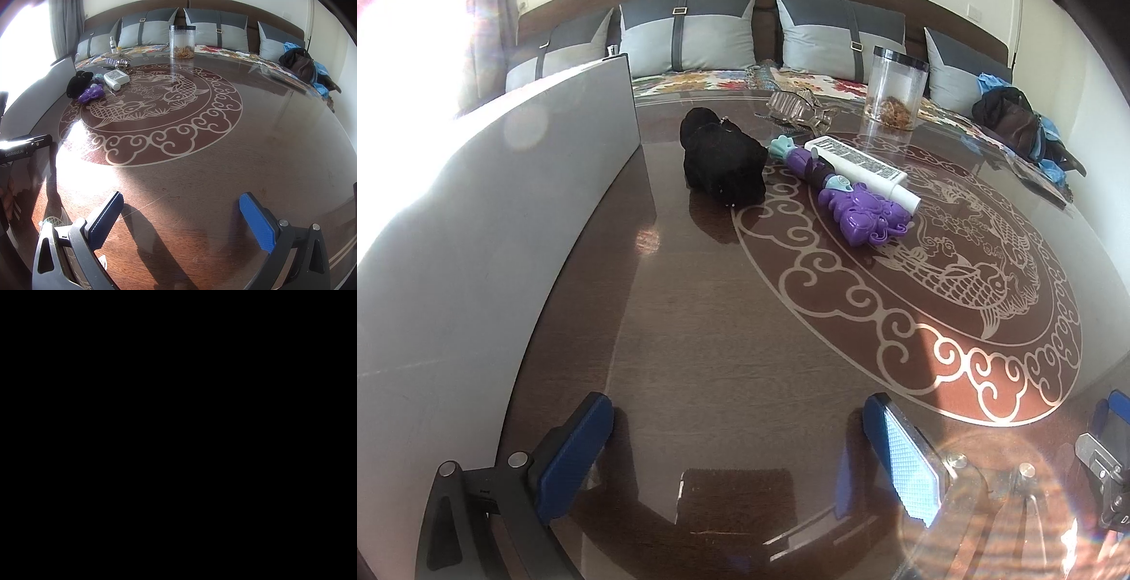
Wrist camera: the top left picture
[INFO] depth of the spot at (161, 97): 0.209 m.
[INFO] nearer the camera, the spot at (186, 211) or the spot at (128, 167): The spot at (186, 211).
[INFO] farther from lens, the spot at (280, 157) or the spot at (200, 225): The spot at (280, 157).
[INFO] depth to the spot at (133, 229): 0.097 m.
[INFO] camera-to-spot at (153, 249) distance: 0.087 m.
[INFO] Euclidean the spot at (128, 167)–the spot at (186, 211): 0.071 m.
